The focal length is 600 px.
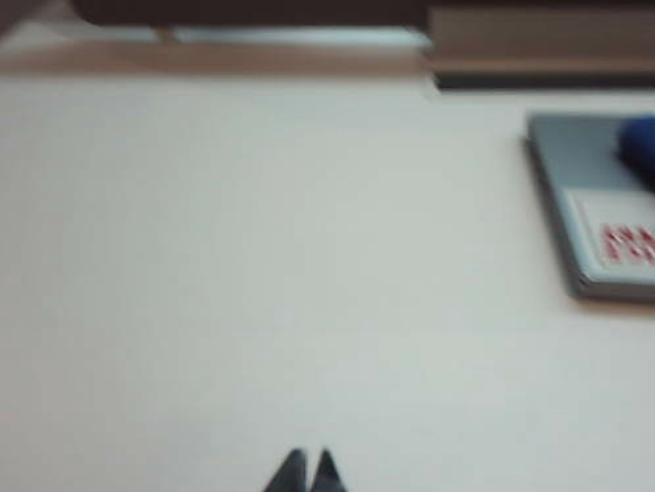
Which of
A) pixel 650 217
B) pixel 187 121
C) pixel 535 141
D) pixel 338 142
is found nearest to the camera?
pixel 650 217

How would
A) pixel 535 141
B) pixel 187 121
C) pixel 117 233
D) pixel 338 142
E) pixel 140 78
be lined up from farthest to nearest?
pixel 140 78
pixel 187 121
pixel 338 142
pixel 535 141
pixel 117 233

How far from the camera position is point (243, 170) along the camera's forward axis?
1.674 feet

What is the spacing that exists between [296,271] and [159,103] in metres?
0.316

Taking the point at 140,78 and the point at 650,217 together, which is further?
the point at 140,78

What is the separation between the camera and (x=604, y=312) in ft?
1.182

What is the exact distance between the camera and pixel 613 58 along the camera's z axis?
696 mm

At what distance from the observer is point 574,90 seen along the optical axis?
2.080 feet

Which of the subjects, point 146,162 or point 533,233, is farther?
point 146,162

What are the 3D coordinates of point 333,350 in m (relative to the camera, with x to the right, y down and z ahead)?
(0.004, 0.060, 0.345)

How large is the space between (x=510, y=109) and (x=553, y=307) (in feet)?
0.961

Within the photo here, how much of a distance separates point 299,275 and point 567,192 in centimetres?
20.8

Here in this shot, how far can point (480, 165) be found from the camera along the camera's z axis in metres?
0.507

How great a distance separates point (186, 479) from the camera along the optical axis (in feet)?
0.939

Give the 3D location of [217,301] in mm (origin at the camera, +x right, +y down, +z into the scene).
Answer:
(-69, 35, 382)

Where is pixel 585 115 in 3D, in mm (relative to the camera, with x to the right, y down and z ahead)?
(236, -120, 530)

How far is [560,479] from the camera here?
0.904 feet

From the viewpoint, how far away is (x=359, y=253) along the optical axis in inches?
16.33

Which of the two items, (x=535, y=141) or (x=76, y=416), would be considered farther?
(x=535, y=141)

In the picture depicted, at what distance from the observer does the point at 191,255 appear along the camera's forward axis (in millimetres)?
421

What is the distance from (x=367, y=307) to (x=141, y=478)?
15.6 centimetres

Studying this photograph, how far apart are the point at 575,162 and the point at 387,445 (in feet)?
0.952

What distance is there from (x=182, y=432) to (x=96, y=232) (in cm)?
19.7
